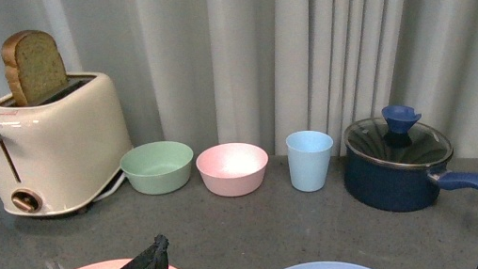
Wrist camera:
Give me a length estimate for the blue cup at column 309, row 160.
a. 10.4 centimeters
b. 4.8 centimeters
a. 10.4 centimeters
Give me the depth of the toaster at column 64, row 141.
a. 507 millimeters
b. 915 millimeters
a. 507 millimeters
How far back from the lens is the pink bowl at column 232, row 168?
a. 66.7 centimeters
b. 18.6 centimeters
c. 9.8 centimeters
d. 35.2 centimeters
a. 66.7 centimeters
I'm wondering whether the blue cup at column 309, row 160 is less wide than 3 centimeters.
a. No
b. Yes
a. No
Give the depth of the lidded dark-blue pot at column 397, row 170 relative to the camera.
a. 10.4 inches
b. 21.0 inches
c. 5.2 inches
b. 21.0 inches
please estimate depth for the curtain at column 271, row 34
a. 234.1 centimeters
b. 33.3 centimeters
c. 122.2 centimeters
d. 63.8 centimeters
d. 63.8 centimeters
